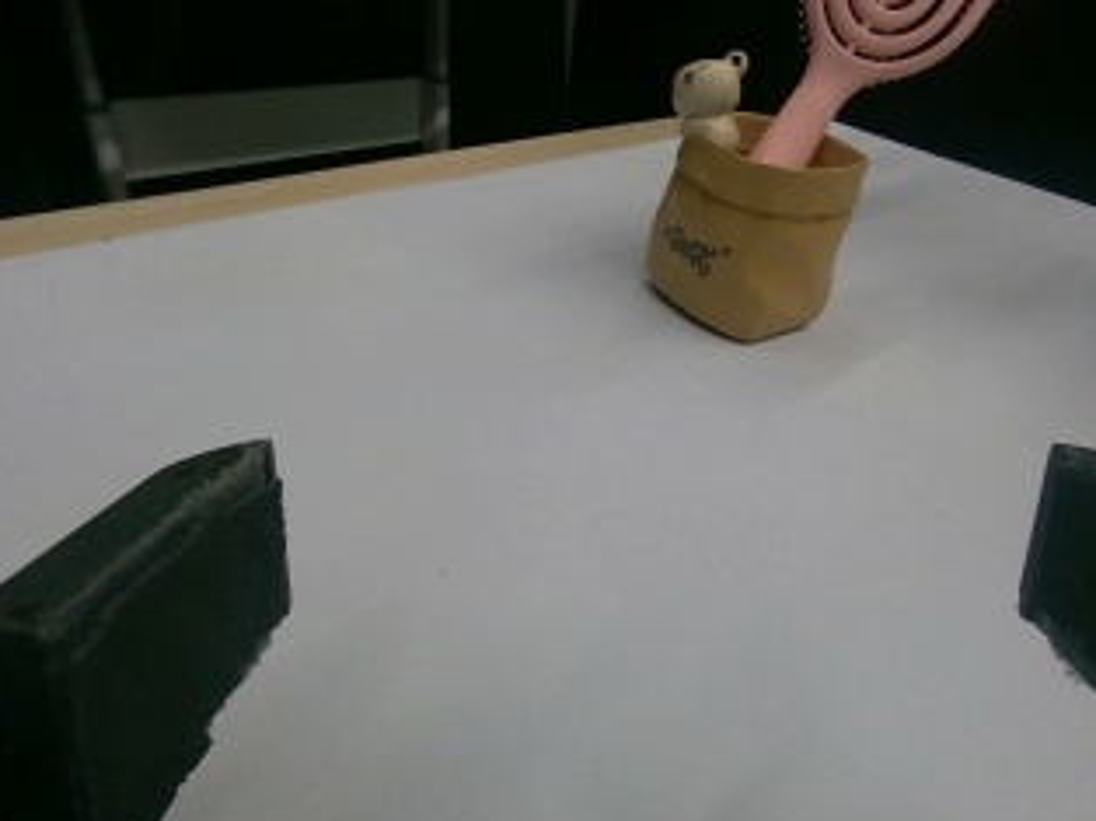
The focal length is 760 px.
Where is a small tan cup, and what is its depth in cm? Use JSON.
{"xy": [752, 218], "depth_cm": 29.8}
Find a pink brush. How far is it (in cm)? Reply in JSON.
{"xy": [881, 40], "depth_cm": 30.4}
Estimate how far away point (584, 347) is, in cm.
31.5
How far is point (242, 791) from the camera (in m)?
0.156
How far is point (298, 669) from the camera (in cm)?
18.0
